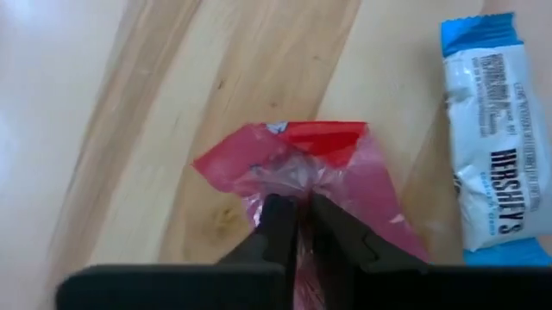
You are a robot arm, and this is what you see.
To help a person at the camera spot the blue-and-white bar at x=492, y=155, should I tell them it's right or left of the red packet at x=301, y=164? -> right
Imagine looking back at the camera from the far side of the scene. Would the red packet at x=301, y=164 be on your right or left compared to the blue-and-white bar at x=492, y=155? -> right
